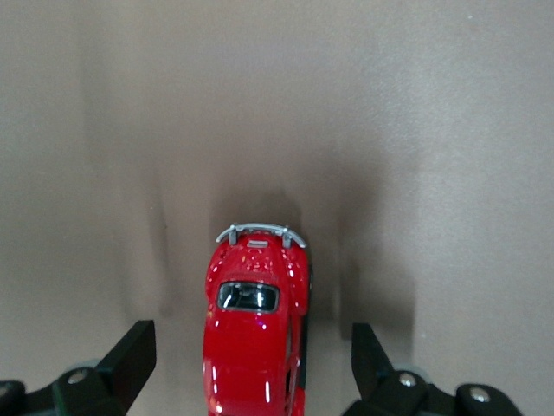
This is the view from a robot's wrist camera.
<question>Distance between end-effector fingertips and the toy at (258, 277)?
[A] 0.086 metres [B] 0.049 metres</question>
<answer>B</answer>
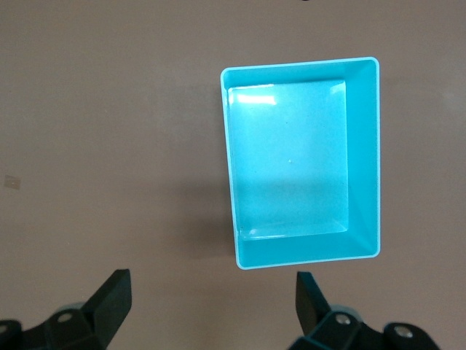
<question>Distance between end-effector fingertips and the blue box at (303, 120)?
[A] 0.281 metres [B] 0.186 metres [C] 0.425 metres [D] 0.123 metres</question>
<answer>C</answer>
